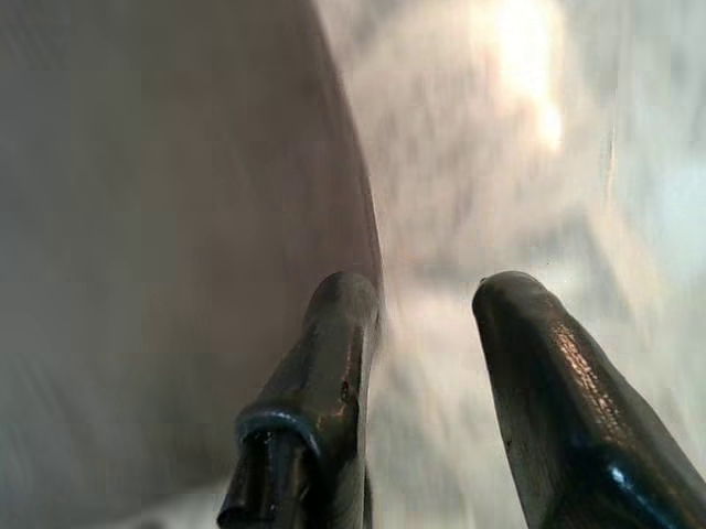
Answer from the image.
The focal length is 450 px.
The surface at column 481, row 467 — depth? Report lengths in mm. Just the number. 579
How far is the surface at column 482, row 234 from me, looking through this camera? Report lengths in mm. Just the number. 658
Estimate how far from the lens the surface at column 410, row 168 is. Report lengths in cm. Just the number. 69.9
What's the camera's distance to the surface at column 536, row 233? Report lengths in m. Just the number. 0.650
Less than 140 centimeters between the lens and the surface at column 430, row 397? Yes.
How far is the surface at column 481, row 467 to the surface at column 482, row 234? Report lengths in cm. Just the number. 32.1
